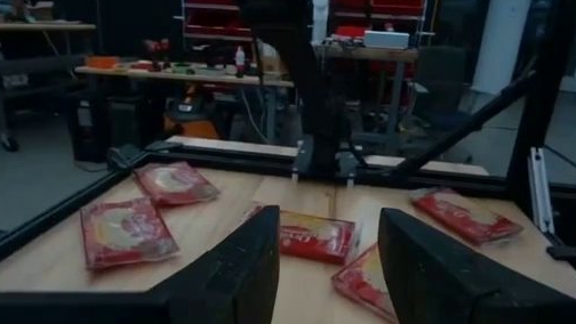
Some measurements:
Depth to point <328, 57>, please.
289 centimeters
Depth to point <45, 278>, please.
44 centimeters
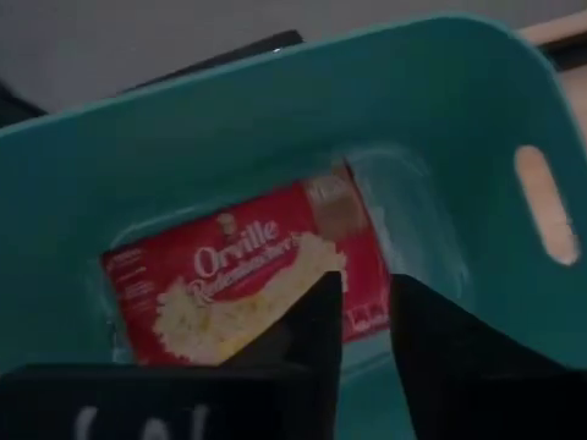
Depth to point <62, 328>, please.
21 centimeters
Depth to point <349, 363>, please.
26 centimeters
